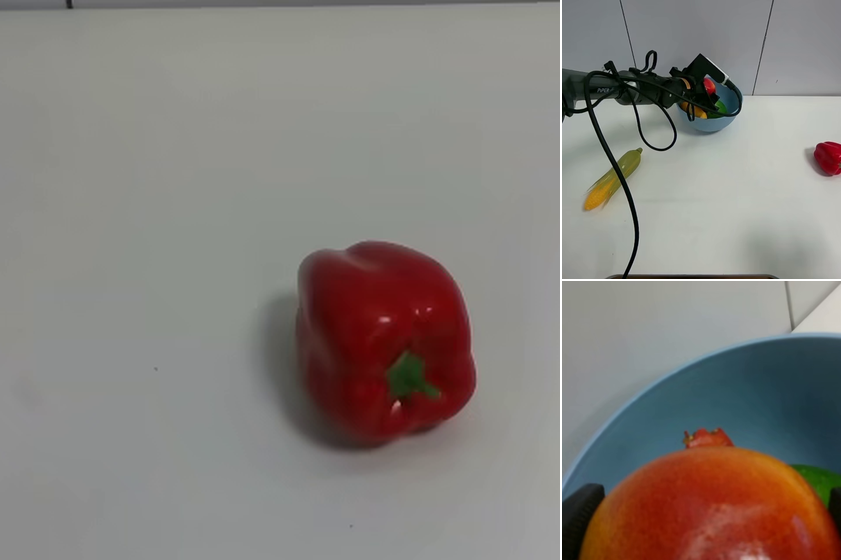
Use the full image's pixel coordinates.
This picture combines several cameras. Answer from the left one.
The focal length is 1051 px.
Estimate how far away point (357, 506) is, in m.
0.435
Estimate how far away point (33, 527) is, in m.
0.422
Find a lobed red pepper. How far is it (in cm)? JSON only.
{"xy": [385, 367], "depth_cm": 42.0}
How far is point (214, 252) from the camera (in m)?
0.522
